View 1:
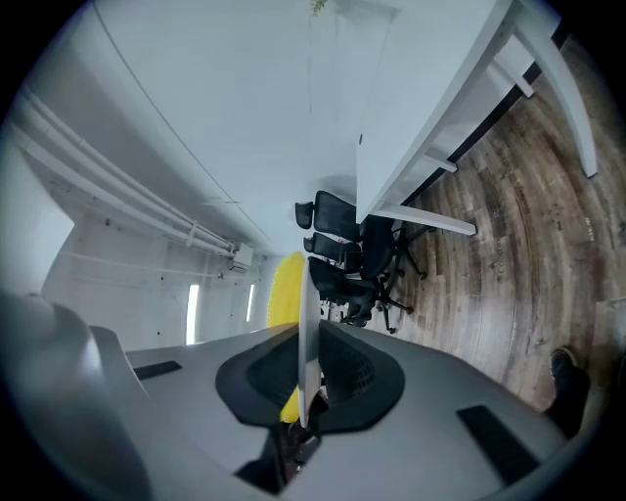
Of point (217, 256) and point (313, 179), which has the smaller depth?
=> point (313, 179)
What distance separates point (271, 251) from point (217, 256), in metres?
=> about 2.01 m
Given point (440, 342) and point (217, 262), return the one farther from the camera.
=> point (217, 262)
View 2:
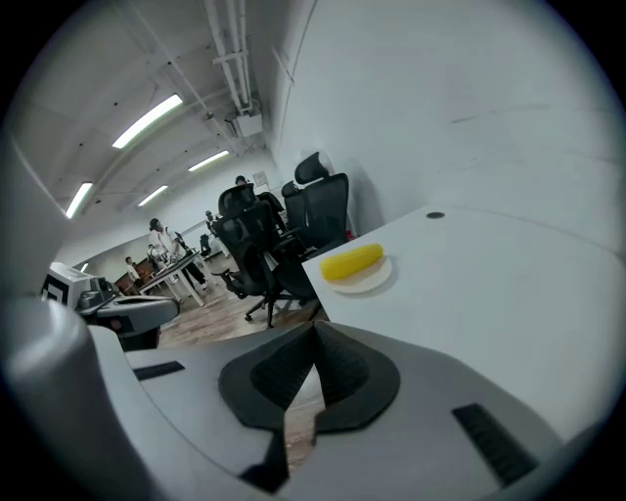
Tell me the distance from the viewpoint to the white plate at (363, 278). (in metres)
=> about 0.31 m
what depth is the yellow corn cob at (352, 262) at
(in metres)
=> about 0.32 m
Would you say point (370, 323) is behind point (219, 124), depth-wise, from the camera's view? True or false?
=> false
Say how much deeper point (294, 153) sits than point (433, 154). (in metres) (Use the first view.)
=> about 0.28 m
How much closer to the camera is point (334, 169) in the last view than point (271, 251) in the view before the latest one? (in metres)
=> 4.01 m
